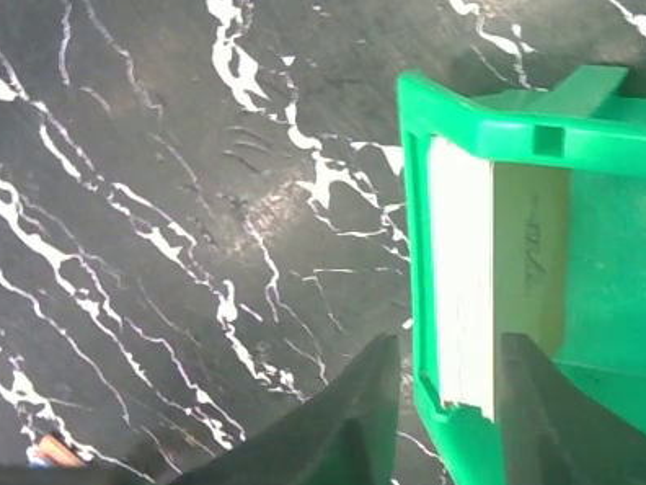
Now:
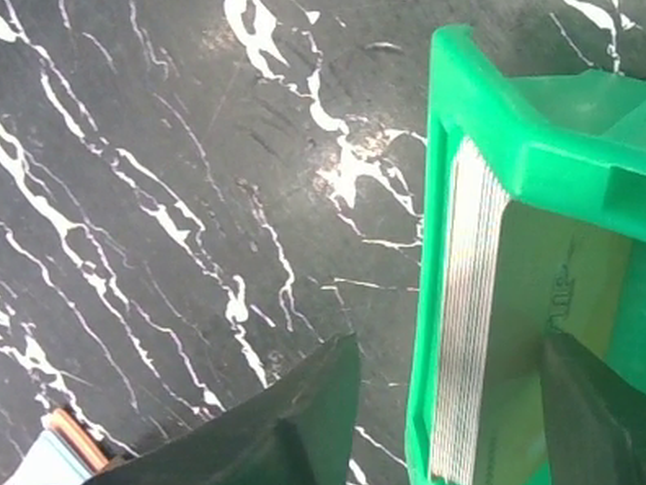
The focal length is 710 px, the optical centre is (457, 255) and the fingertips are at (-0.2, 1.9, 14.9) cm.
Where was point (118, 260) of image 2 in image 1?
[112, 283]
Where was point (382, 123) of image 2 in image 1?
[349, 137]
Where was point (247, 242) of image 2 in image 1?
[235, 249]
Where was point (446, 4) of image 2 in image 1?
[394, 44]
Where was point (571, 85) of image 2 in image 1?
[494, 92]
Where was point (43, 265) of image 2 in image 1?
[34, 299]
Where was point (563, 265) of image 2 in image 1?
[530, 211]
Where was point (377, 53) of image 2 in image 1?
[342, 84]
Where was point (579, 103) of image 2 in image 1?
[502, 102]
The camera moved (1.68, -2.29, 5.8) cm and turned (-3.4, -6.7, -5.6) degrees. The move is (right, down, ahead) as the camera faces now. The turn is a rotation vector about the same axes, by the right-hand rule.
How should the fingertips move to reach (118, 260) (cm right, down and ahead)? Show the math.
Same point in image 1: (112, 283)
Lens distortion: small
Without the rotation = (112, 283) rotated by (3.4, 6.7, 5.6) degrees = (210, 212)
Disparity in x = 210 − 118 = 92 px
Pixels from centre = 210 − 457 = -247 px
Depth = (focal length × move right − pixels from centre × move ahead) / disparity = (710 × 1.68 − (-247) × 5.8) / 92 = (1192.8 − (-1432.6)) / 92 = 2625.4 / 92 = 28.5 cm
Right of the camera = (x − centre x) × depth / focal length = (118 − 457) × 28.5 / 710 = -13.6 cm
Down from the camera = (y − centre y) × depth / focal length = (260 − 255) × 28.5 / 710 = 0.2 cm
From the fingertips = (right, down, depth) − fingertips = (-13.6, 0.2, 28.5) − (-0.2, 1.9, 14.9) = (-13.4, -1.7, 13.6) cm
Between the fingers? no
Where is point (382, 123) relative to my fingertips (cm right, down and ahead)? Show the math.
Same point in image 1: (349, 137)
Lens distortion: small
Without the rotation = (349, 137) rotated by (3.4, 6.7, 5.6) degrees = (446, 89)
Disparity in x = 446 − 382 = 64 px
Pixels from centre = 446 − 457 = -11 px
Depth = (focal length × move right − pixels from centre × move ahead) / disparity = (710 × 1.68 − (-11) × 5.8) / 64 = (1192.8 − (-63.8)) / 64 = 1256.6 / 64 = 19.6 cm
Right of the camera = (x − centre x) × depth / focal length = (382 − 457) × 19.6 / 710 = -2.1 cm
Down from the camera = (y − centre y) × depth / focal length = (123 − 255) × 19.6 / 710 = -3.6 cm
From the fingertips = (right, down, depth) − fingertips = (-2.1, -3.6, 19.6) − (-0.2, 1.9, 14.9) = (-1.9, -5.5, 4.7) cm
Between the fingers? no
